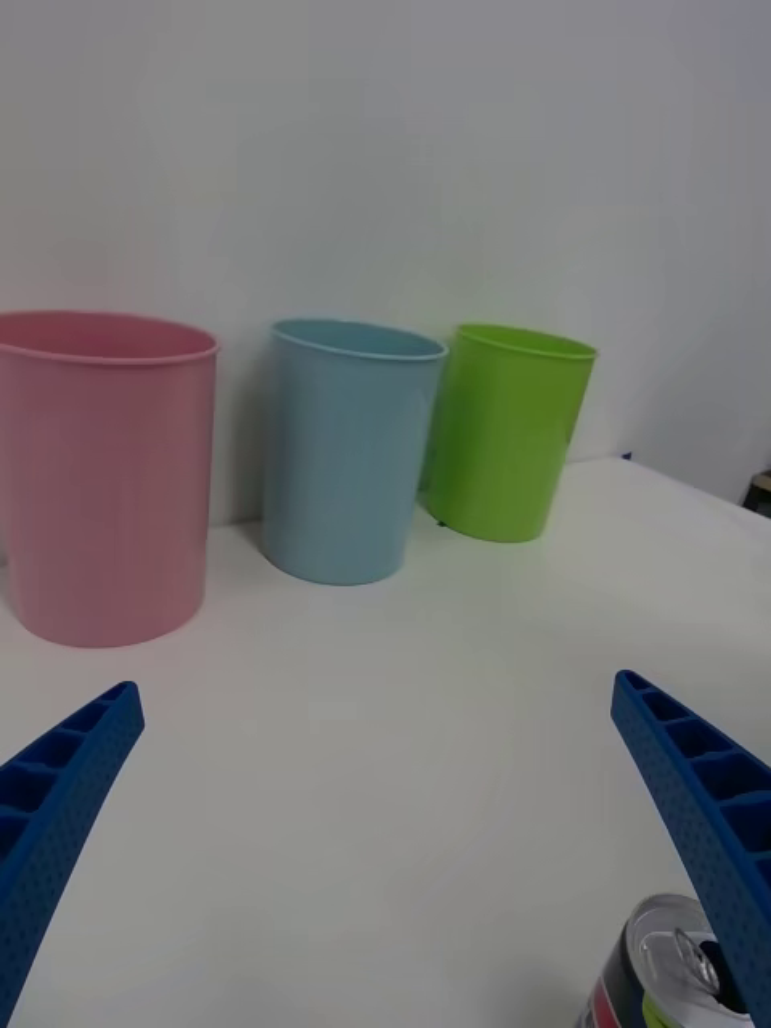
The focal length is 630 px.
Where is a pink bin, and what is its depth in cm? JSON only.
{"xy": [98, 473], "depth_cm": 42.2}
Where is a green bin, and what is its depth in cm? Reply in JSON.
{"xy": [505, 431], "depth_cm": 68.7}
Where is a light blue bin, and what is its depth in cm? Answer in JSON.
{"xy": [342, 447], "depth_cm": 54.7}
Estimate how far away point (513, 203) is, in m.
0.726
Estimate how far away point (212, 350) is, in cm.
44.8
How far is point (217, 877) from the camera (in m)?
0.332
